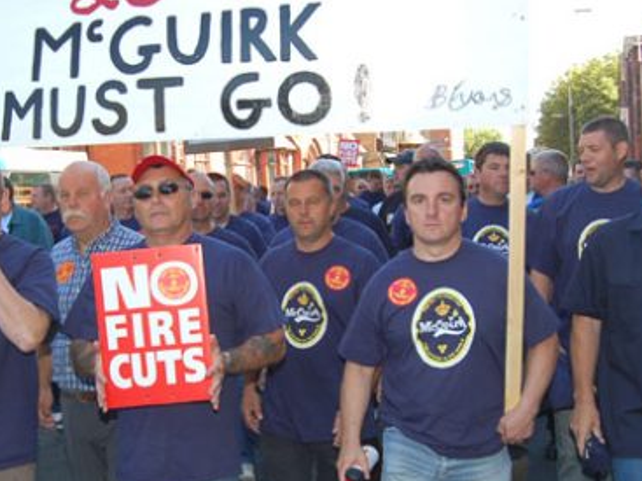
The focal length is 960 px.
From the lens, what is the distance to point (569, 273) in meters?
4.79

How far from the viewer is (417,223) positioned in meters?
3.39

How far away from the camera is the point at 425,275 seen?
11.1 feet

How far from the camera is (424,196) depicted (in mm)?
3365

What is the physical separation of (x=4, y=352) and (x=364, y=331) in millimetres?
1289

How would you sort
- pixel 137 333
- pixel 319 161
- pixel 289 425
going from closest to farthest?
pixel 137 333
pixel 289 425
pixel 319 161

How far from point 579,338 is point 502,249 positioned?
1584 mm

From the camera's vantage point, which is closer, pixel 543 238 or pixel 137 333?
pixel 137 333

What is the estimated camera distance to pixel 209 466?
10.6ft

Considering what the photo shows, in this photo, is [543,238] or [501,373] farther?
[543,238]

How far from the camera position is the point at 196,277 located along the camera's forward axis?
10.6 ft

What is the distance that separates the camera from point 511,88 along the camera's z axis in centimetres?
341

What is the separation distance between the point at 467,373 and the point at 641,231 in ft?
2.98

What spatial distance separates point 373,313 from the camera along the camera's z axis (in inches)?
135

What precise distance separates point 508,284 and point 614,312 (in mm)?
608

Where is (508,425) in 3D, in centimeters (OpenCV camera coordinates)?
(62, 62, 326)

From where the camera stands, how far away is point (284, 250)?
452 cm

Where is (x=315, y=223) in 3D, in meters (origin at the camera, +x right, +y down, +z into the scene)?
(-0.03, -0.08, 4.36)

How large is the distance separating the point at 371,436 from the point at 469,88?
1.61 metres

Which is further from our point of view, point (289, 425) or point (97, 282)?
point (289, 425)

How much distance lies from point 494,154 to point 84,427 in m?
2.89

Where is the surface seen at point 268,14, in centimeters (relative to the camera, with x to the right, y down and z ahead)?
(-20, -85, 369)

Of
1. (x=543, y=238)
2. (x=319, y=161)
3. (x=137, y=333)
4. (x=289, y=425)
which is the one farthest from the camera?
(x=319, y=161)
